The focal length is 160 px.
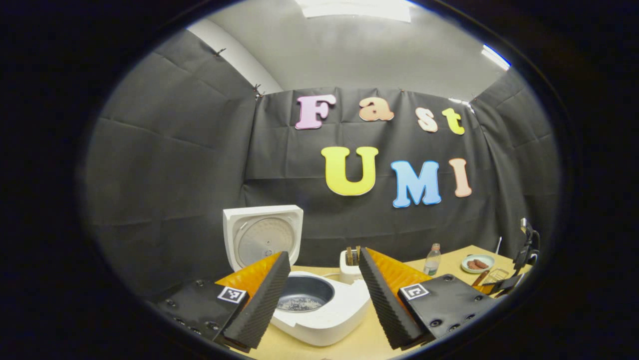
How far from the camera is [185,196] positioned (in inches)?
21.64

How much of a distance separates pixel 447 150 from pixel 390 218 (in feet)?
2.360

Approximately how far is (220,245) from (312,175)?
73.6 centimetres

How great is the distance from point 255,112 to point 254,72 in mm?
1625

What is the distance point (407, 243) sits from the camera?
0.851 metres

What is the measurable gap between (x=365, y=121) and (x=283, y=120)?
594 millimetres

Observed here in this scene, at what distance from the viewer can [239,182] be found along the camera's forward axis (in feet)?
3.153

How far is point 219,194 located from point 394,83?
3.220 meters

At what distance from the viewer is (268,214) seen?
41.2 centimetres

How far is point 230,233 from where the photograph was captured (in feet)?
1.085

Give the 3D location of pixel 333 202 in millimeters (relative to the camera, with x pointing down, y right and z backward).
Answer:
(129, 65, -918)

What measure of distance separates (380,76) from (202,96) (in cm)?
279.4

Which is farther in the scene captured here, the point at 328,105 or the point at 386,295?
the point at 328,105

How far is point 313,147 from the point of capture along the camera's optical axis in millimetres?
1001

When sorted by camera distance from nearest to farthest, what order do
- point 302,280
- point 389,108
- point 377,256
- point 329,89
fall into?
point 377,256 < point 302,280 < point 389,108 < point 329,89

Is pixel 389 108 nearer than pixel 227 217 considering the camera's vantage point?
No

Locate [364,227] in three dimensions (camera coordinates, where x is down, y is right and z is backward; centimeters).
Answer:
(30.3, 25.0, -88.8)

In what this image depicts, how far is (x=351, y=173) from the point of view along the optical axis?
0.942 meters

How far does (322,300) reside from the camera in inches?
16.61

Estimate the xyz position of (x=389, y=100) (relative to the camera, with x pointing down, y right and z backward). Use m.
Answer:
(-0.735, 0.527, -1.016)

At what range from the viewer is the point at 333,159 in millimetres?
958

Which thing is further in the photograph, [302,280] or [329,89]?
[329,89]

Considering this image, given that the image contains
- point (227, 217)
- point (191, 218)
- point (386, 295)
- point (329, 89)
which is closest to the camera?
point (386, 295)
